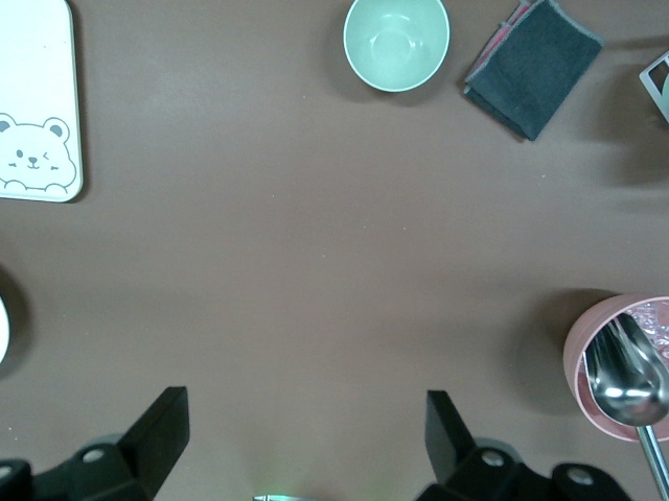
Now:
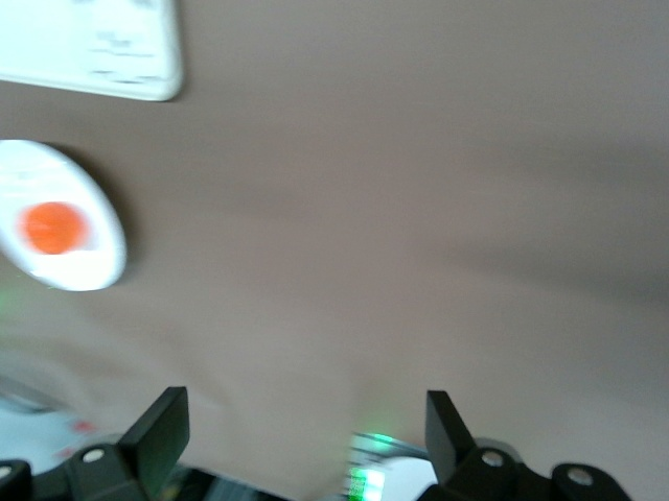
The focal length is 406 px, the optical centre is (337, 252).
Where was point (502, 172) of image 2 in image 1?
[333, 237]
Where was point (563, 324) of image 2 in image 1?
[400, 348]
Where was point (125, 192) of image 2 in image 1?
[18, 285]
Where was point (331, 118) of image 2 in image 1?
[206, 208]
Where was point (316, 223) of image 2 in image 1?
[199, 293]
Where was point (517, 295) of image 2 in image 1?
[363, 331]
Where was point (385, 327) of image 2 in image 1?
[266, 378]
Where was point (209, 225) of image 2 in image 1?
[103, 307]
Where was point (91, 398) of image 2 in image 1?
out of view
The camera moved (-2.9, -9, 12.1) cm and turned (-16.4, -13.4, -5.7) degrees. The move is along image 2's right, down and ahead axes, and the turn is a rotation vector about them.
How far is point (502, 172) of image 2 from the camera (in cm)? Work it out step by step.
Same point in image 1: (333, 237)
Lens distortion: small
Without the rotation = (333, 237) rotated by (16.4, 13.4, 5.7) degrees = (440, 118)
Parallax in x = 440 − 502 = -62 px
Pixels from centre = 440 − 337 = 103 px
Depth = (focal length × move right − pixels from centre × move ahead) ÷ parallax = (406 × (-2.9) − 103 × 12.1) ÷ (-62) = (-1177.4 − 1246.3) ÷ (-62) = -2423.7 ÷ (-62) = 39.1 cm
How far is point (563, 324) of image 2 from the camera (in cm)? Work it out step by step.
Same point in image 1: (400, 348)
Lens distortion: small
Without the rotation = (400, 348) rotated by (16.4, 13.4, 5.7) degrees = (495, 243)
Parallax in y = 243 − 324 = -81 px
Pixels from centre = 243 − 252 = -9 px
Depth = (focal length × move down − pixels from centre × move ahead) ÷ parallax = (406 × (-9) − (-9) × 12.1) ÷ (-81) = (-3654 − (-108.9)) ÷ (-81) = -3545.1 ÷ (-81) = 43.8 cm
